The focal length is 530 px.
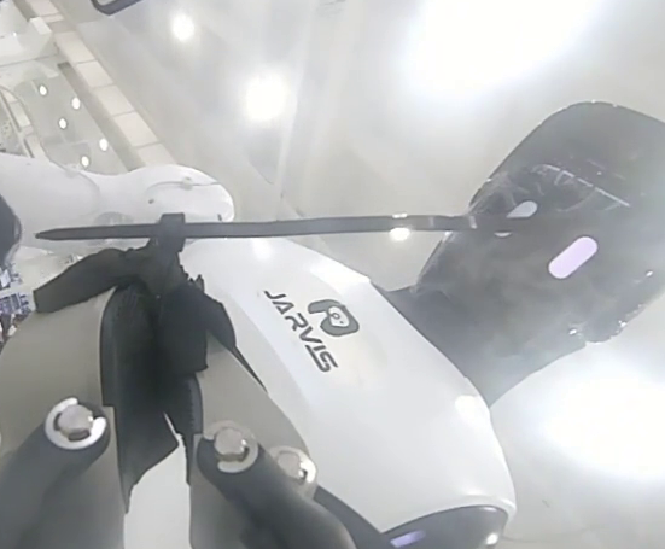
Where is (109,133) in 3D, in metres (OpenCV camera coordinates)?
(-2.577, -1.653, 5.853)

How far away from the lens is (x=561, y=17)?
3616 mm

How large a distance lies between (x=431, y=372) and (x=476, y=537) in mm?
108

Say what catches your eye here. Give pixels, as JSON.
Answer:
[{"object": "zip tie", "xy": [291, 228]}]

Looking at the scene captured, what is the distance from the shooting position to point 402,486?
13.35 inches

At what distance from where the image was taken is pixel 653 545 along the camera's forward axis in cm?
414.0

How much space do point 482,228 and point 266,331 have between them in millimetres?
245

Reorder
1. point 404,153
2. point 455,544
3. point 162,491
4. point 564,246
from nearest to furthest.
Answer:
1. point 162,491
2. point 455,544
3. point 564,246
4. point 404,153

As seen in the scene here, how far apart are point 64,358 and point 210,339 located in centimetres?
3.6

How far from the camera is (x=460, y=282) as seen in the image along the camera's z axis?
51.5cm

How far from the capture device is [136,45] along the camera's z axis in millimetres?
6016

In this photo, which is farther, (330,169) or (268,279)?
(330,169)

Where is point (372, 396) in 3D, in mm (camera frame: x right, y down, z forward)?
(20, 77, 354)

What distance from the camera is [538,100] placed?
3845mm

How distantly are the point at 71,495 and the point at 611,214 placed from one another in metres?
0.496

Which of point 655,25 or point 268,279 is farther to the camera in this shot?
point 655,25

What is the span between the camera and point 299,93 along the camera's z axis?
5.070 meters

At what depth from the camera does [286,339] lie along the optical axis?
350 millimetres
